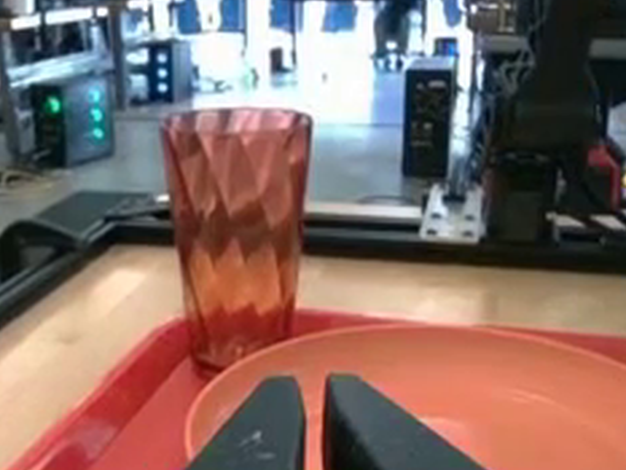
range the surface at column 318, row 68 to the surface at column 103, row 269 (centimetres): 421.5
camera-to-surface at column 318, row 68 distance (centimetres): 481.9
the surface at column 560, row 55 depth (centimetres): 67.5
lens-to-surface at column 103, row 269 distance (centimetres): 71.3
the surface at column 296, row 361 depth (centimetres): 49.9
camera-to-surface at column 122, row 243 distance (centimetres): 77.9
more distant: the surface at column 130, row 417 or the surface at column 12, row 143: surface at column 12, row 143
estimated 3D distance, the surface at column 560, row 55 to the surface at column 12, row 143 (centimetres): 396.6
